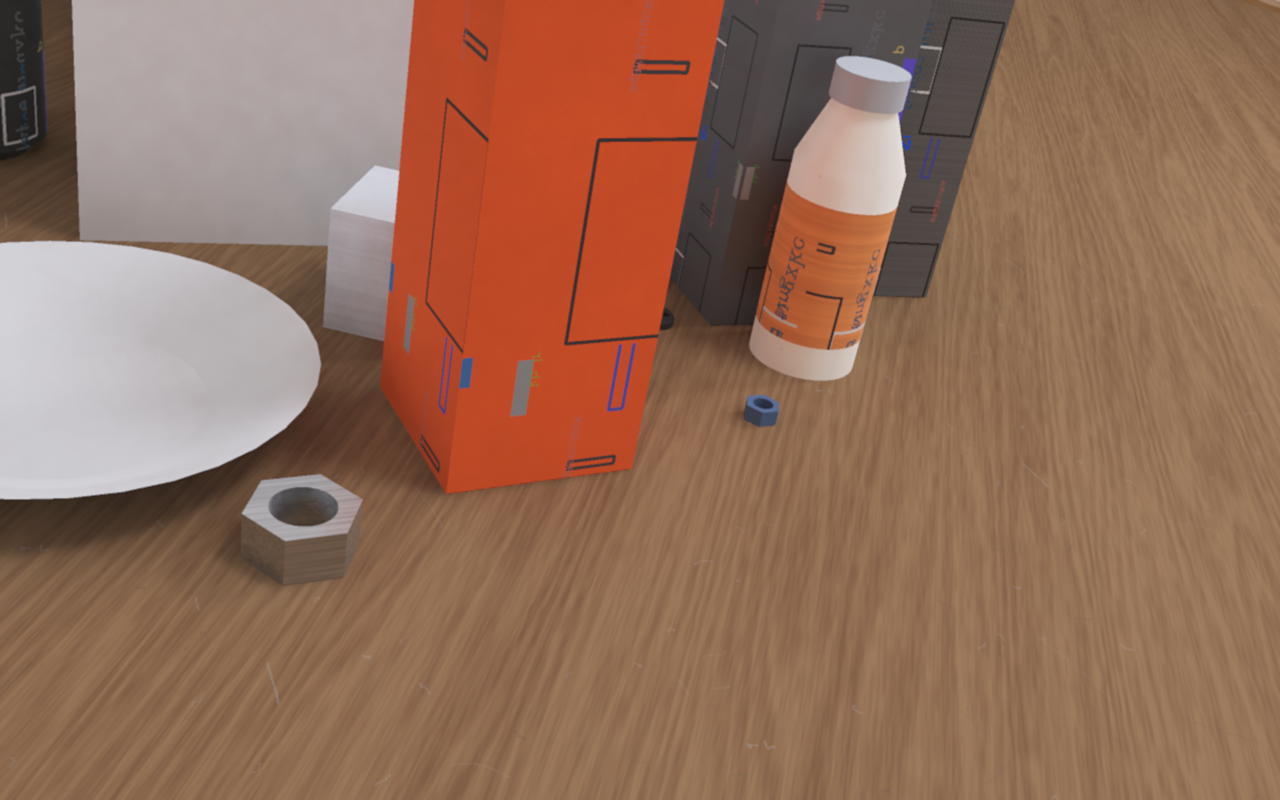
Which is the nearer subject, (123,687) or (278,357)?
(123,687)

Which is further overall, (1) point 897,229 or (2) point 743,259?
(1) point 897,229

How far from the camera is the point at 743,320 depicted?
2.050 feet

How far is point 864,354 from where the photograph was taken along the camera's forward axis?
2.039ft

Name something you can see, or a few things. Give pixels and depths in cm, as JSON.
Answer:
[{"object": "bottle", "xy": [834, 225], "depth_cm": 55.7}]

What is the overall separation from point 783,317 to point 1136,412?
0.17 metres

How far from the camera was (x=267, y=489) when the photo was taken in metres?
0.43

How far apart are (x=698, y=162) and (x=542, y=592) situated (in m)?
0.26

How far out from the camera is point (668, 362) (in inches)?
22.98

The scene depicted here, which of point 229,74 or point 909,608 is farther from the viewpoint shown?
point 229,74

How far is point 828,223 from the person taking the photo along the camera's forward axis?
1.828 feet

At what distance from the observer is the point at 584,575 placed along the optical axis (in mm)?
448

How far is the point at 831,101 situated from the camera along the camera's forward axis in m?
0.55

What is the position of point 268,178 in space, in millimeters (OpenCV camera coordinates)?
(-160, -95, 601)

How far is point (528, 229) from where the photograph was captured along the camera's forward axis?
17.04 inches

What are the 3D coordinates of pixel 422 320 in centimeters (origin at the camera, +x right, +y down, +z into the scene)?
(-7.4, -2.7, 47.7)
